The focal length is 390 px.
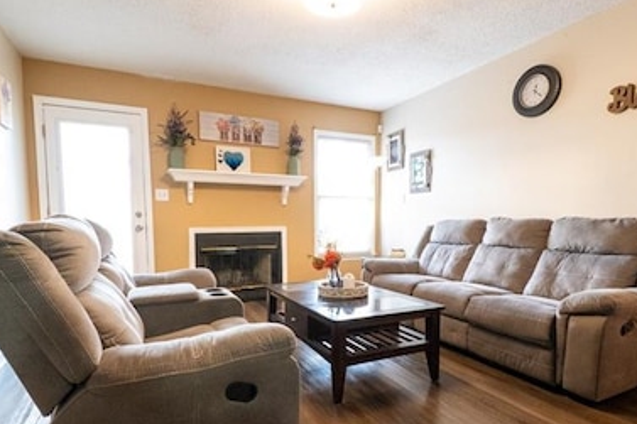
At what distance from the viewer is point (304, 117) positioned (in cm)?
495

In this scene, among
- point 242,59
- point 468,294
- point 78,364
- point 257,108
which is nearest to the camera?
point 78,364

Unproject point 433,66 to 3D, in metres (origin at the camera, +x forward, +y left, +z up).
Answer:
(3.93, -1.11, 1.36)

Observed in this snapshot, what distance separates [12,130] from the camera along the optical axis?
10.9 ft

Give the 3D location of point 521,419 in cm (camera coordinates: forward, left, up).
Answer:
(179, -98, -101)

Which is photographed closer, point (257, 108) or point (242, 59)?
point (242, 59)

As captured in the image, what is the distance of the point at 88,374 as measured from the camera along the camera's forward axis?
1085 mm

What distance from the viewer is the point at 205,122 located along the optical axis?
14.5ft

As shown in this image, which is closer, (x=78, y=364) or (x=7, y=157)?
(x=78, y=364)

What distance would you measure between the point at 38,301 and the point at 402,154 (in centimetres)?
443

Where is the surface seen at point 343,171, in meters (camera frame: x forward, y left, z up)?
(5.25, -0.34, 0.49)

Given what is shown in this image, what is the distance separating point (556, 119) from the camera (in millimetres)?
3196

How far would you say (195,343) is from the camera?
1238mm

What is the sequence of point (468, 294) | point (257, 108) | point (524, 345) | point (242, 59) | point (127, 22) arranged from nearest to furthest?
point (524, 345) → point (468, 294) → point (127, 22) → point (242, 59) → point (257, 108)

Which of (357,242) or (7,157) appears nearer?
(7,157)

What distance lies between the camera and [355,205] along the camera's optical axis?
5.31m

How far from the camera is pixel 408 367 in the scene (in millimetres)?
2464

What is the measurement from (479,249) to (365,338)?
1.50 meters

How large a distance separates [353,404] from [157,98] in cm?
361

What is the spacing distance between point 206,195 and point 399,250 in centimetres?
235

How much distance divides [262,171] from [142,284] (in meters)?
2.35

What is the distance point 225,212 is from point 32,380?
347 centimetres

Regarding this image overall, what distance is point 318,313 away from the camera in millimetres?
2139
